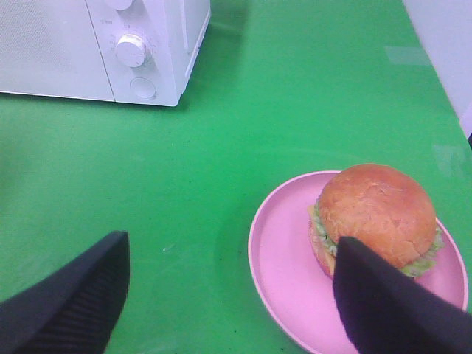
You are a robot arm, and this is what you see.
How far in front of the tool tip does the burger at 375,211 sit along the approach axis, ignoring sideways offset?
Roughly 174 mm
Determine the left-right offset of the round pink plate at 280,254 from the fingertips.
Right: 45 mm
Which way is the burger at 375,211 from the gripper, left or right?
Right
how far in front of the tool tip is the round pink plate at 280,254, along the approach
Roughly 225 mm
